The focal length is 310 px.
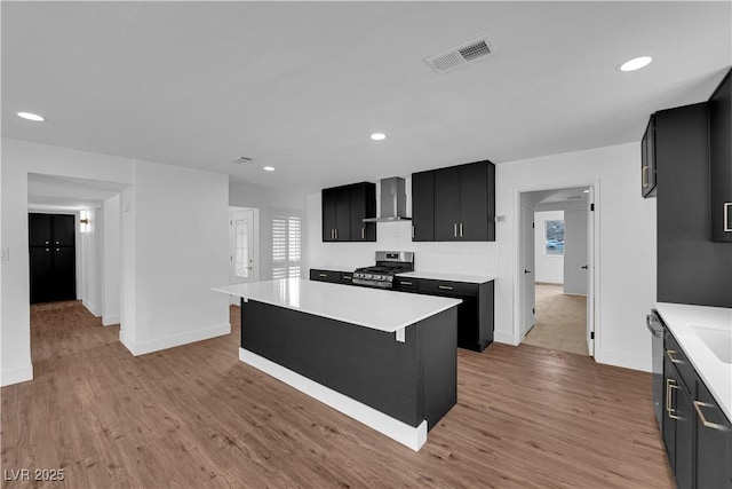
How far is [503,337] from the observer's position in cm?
420

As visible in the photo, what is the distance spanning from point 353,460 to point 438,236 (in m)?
3.13

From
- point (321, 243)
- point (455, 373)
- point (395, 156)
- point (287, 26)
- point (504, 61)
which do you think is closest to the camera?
point (287, 26)

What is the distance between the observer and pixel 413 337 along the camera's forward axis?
7.02ft

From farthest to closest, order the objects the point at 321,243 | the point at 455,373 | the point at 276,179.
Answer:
the point at 321,243, the point at 276,179, the point at 455,373

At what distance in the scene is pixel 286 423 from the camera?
2.42m

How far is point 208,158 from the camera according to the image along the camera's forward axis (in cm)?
382

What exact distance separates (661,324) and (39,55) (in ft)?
13.3

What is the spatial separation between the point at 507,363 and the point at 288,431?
8.21ft

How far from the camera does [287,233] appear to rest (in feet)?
22.0

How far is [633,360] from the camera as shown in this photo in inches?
131

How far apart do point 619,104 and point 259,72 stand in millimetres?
2628

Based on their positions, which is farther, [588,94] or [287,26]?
[588,94]

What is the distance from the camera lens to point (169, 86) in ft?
6.72

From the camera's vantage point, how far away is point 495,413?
2520mm

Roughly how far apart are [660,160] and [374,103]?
2272mm

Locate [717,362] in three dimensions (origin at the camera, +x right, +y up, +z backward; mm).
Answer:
(1462, -490, -1293)

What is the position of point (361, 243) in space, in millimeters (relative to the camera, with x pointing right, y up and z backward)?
(-75, 22, -5848)

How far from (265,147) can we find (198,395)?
100 inches

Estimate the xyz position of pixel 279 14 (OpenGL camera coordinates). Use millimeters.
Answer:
(-391, 1042, -1410)

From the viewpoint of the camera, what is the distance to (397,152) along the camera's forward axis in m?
3.65

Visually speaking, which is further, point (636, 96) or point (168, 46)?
point (636, 96)
